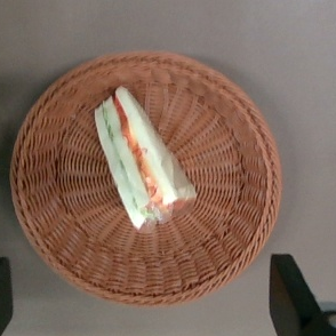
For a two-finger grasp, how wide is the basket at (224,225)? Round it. 29 centimetres
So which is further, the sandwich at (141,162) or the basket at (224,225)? the basket
